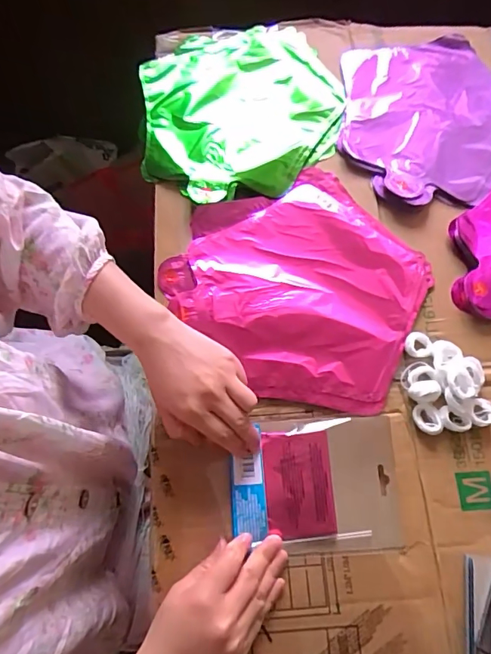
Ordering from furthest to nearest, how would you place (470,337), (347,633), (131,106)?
1. (131,106)
2. (470,337)
3. (347,633)

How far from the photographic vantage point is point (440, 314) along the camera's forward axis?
48.6 cm

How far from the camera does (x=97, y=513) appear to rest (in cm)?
45.4

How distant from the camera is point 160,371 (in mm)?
405

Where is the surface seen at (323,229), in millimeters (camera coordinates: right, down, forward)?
(86, -107, 508)

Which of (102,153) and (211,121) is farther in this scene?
(102,153)

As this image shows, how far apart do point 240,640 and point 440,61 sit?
68.7 centimetres

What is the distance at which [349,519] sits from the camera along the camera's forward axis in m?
0.42

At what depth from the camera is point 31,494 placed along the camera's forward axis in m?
0.34

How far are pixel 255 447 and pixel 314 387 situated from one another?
0.08 metres

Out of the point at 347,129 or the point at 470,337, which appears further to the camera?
the point at 347,129

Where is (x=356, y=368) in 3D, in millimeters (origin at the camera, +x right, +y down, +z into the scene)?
(109, 41, 455)

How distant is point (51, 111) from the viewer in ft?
4.04

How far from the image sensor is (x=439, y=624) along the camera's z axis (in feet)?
1.28

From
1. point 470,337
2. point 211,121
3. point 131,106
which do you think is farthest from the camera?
point 131,106

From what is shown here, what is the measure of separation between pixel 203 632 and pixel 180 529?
9.4 centimetres

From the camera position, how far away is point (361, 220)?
1.689 ft

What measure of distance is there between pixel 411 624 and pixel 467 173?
46.9cm

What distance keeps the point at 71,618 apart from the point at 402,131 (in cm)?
61.3

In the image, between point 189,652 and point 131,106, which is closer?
point 189,652

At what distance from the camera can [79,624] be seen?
40.2 centimetres

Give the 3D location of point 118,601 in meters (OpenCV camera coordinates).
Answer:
(-0.133, 0.288, 0.484)

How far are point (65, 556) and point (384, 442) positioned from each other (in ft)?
0.97
